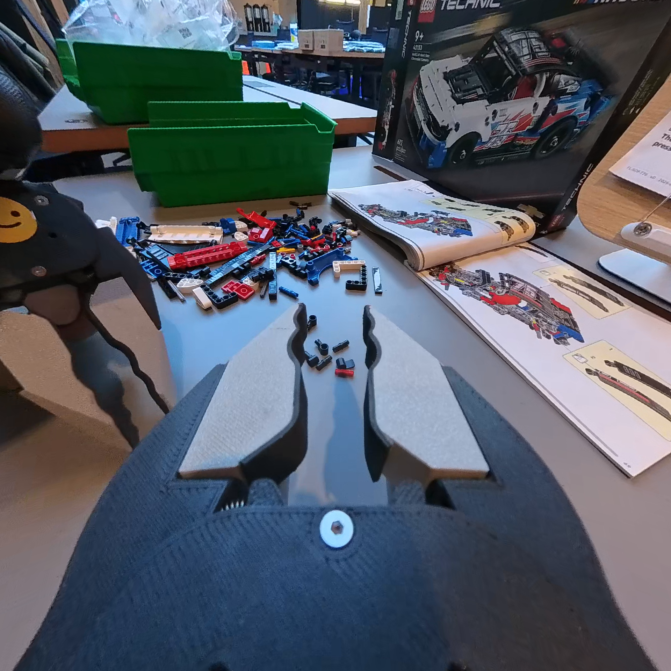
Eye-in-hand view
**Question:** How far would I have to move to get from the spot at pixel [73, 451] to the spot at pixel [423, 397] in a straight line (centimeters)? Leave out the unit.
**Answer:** 22.6

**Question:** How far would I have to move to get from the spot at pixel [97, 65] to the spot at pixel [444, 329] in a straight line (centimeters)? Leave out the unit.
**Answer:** 66.6

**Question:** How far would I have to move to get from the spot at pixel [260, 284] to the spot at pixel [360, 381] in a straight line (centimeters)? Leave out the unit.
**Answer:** 15.8

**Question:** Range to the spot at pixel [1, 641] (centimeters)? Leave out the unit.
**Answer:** 12.4

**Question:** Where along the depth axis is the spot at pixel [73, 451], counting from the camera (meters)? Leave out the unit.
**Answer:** 0.182

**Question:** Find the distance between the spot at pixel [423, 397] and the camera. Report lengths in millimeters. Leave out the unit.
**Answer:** 82

